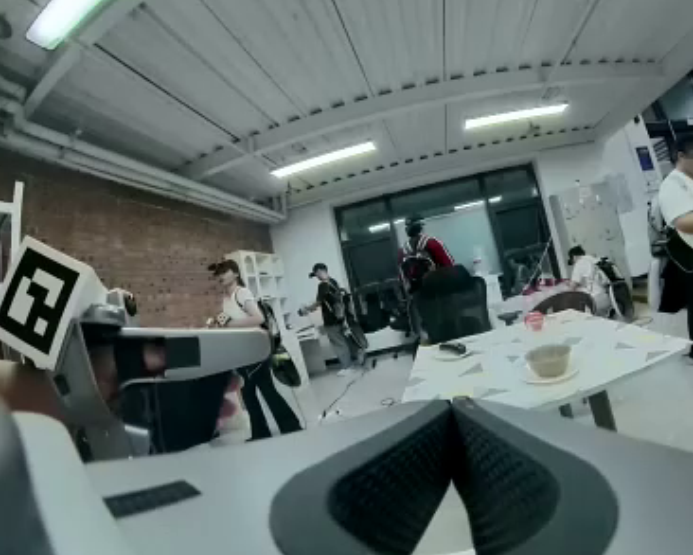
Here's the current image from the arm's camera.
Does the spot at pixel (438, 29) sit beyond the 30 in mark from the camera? Yes.
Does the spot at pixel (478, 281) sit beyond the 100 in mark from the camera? No.
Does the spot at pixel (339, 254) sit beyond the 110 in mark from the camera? Yes.
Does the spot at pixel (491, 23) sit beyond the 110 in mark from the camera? No.
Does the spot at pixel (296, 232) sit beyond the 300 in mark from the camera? No.
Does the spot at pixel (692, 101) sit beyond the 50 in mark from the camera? Yes.
